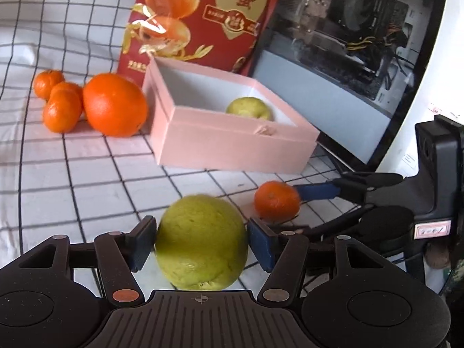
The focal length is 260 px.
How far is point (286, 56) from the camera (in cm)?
52.6
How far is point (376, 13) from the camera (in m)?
0.380
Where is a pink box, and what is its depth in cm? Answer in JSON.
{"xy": [234, 146], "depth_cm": 27.9}
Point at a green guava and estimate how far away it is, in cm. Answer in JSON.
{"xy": [201, 242], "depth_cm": 11.6}
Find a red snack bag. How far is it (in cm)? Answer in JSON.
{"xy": [210, 0], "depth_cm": 37.3}
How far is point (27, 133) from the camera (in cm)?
23.8
